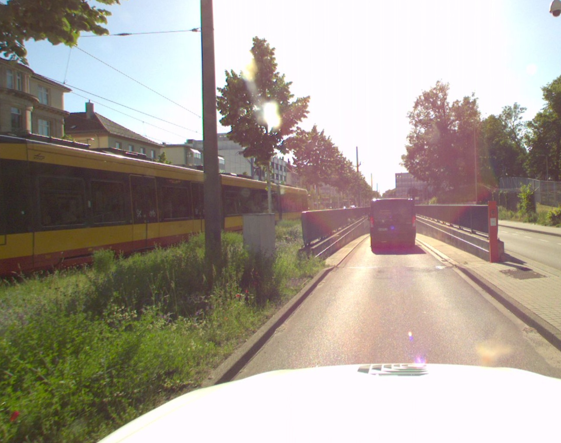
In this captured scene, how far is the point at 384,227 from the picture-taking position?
685 inches

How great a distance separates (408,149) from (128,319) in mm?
76548

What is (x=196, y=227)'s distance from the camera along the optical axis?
19114 mm

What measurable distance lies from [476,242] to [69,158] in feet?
37.8

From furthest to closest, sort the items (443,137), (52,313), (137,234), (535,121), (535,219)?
(443,137)
(535,121)
(535,219)
(137,234)
(52,313)

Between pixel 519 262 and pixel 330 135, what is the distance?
638 inches

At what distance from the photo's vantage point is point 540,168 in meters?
45.7

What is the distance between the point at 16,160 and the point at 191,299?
692 cm

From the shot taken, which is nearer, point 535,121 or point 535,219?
point 535,219

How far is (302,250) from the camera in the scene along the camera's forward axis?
39.3 feet

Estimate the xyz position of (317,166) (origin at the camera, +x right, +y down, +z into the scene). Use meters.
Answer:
(2.15, -2.90, 22.76)

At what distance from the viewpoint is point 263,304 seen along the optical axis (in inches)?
267

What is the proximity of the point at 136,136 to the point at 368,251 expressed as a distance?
62694mm

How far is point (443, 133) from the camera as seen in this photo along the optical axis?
63681 millimetres

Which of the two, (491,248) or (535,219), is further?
(535,219)

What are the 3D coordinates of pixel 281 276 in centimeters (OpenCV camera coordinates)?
(10, 94, 763)

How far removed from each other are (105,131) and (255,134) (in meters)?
54.1

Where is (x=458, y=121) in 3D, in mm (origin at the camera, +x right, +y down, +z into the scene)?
(27923, -15467, 61109)

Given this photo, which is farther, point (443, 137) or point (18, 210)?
point (443, 137)

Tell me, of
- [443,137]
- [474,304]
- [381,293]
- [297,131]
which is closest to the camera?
[474,304]

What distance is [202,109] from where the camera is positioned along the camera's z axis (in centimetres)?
1027

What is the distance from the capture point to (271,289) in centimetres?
748

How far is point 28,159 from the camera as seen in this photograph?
1129 cm
